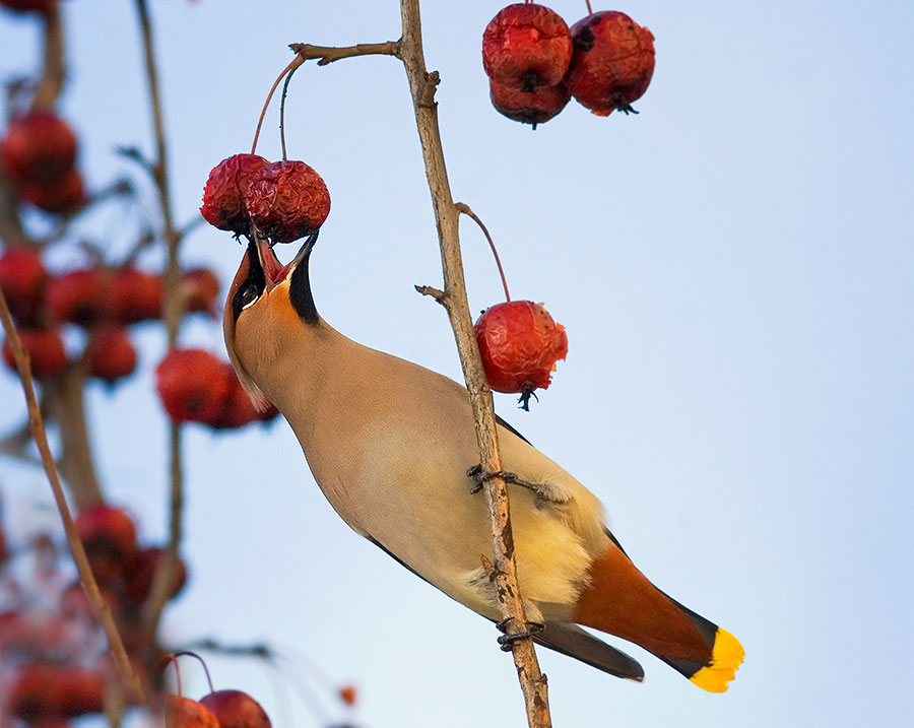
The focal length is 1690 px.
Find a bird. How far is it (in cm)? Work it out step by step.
Location: (431, 481)
Edge pixels: (227, 303), (723, 688)
Size in the image = sqrt((723 - 227)^2 + (688 - 303)^2) = 628 px
Physical size ≈ 18.0 cm
Depth = focal length * physical size / size in the image = 1690 * 18.0 / 628 = 48.4 cm
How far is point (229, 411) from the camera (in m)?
0.431
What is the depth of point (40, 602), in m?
0.319
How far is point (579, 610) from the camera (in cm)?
50.6
